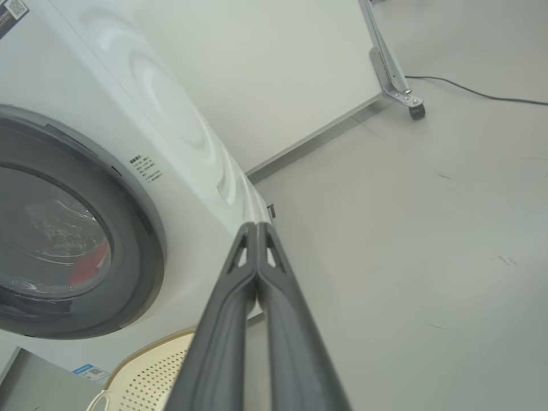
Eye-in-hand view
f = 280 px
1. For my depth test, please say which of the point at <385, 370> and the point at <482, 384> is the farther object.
the point at <385, 370>
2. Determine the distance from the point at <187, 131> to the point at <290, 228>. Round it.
39 centimeters
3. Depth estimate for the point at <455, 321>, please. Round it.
44 centimeters
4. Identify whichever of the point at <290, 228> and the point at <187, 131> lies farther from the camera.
the point at <290, 228>
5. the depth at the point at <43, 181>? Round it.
41 centimeters
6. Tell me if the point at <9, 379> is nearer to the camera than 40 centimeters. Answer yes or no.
no
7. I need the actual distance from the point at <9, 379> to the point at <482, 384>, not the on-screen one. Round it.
150 centimeters
